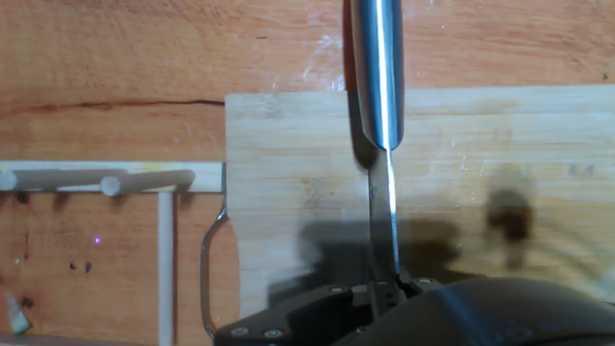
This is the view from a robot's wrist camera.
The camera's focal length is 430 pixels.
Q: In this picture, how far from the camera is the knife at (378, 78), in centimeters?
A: The depth is 18.1 cm.
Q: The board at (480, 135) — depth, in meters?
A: Roughly 0.265 m.
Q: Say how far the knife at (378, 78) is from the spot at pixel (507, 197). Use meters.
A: Looks like 0.134 m.
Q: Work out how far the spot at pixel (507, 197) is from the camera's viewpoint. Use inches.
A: Approximately 10.4 in.
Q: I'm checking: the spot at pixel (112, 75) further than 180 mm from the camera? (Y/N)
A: Y
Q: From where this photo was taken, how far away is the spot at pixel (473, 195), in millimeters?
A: I'd say 265 mm.
